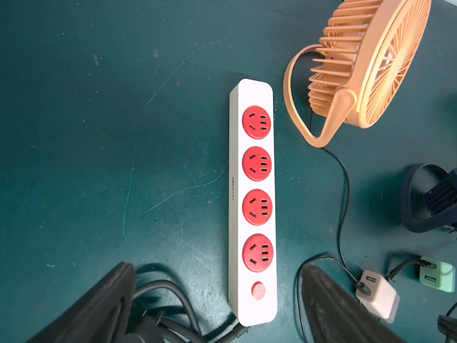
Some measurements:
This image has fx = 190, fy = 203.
**If I poke the orange desk fan on its left side, will it slide toward the centre of the photo?**
no

**If the power strip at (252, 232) is pushed straight away from the orange desk fan, which way does the power strip slide in the image, left or right?**
left

